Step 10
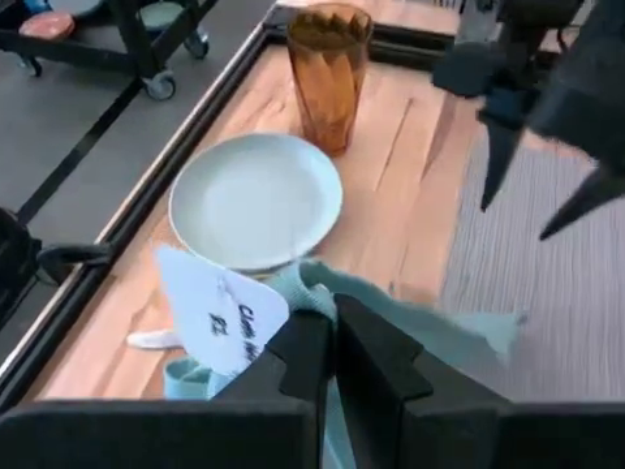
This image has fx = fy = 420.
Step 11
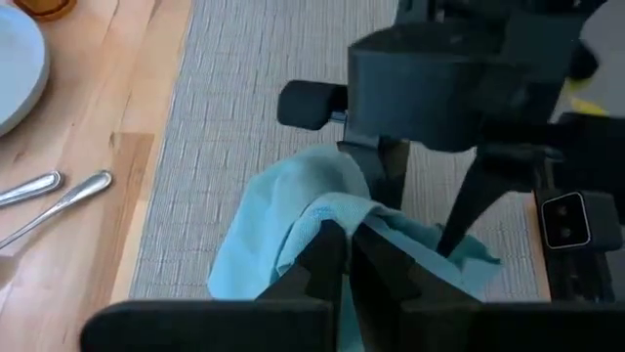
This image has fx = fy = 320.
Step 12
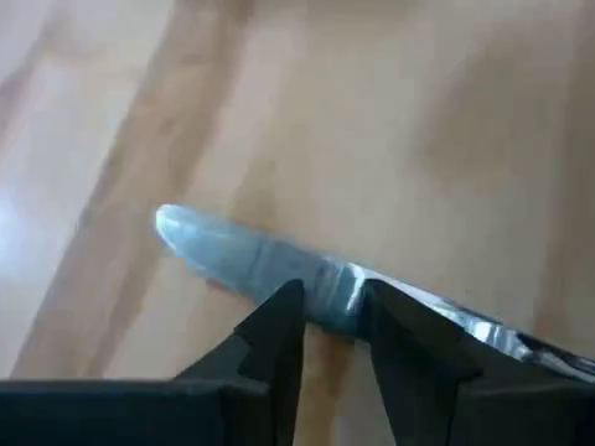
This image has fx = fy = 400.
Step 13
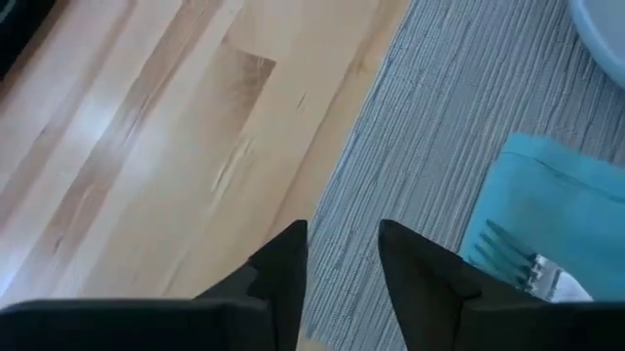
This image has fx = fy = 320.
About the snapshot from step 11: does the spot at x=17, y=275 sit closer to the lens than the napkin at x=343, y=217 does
nope
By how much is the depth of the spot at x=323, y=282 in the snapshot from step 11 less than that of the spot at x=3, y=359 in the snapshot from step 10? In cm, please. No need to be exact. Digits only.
105
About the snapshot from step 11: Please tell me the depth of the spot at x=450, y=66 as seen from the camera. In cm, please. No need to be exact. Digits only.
10
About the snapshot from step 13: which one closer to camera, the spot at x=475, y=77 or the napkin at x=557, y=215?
napkin at x=557, y=215
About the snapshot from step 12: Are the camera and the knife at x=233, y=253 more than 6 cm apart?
yep
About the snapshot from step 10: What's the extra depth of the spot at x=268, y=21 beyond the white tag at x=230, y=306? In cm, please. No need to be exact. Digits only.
58
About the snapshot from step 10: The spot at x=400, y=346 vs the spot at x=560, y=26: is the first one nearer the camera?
yep
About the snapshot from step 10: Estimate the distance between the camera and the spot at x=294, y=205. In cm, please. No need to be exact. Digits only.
49
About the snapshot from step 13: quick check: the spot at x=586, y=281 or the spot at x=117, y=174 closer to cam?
spot at x=586, y=281
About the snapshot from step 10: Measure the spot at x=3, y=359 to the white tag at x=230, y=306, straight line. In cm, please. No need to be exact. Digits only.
136
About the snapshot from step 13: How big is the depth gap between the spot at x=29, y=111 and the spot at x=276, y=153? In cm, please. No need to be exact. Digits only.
3
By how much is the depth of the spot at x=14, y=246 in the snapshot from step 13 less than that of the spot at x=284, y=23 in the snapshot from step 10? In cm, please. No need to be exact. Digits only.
48
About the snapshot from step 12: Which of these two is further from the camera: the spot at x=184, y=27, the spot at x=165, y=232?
spot at x=184, y=27
